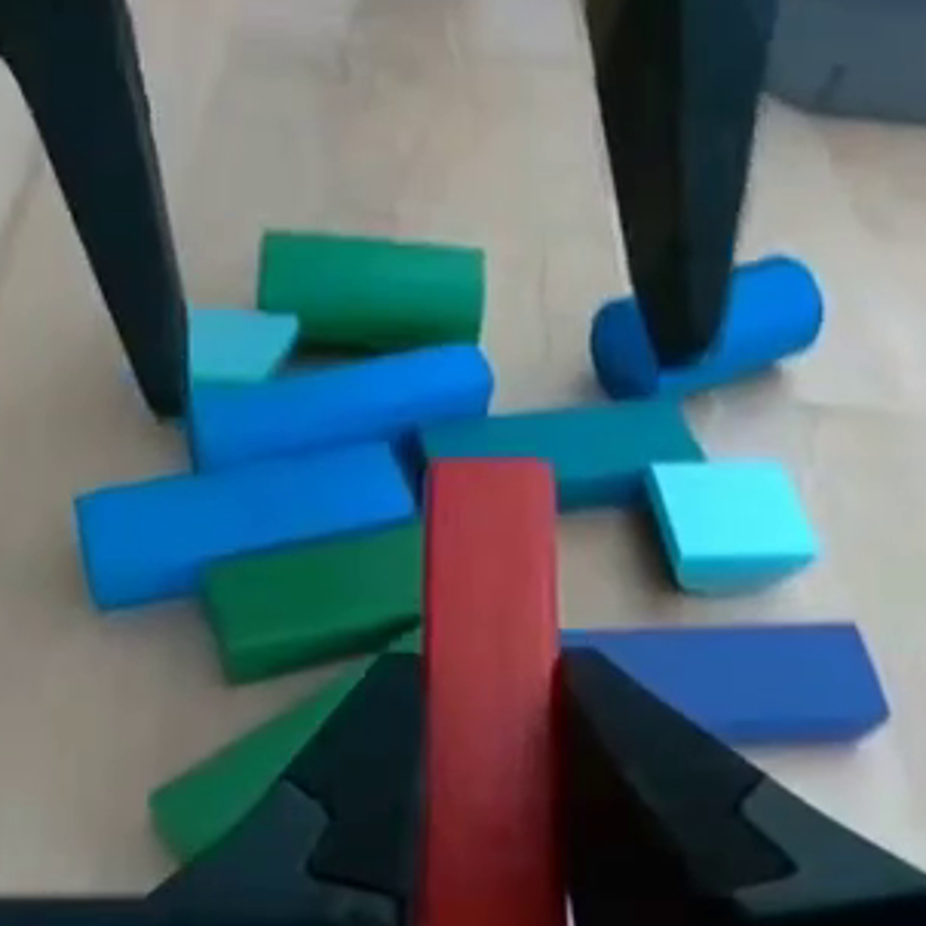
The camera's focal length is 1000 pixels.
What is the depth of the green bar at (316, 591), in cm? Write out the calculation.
True size ≈ 2.6 cm
Endpoints: (306, 543), (330, 657)
Size in pixels = √((330 - 306)² + (657 - 543)²) = 116 px
Distance = focal length × true size / size in pixels = 1000 × 2.6 / 116 = 22.4 cm
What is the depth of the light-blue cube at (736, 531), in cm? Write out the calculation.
True size ≈ 3.2 cm
Endpoints: (715, 464), (754, 587)
Size in pixels = √((754 - 715)² + (587 - 464)²) = 129 px
Distance = focal length × true size / size in pixels = 1000 × 3.2 / 129 = 24.8 cm
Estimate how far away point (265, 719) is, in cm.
21.0
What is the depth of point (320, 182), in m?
0.329
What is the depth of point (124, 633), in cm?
21.9
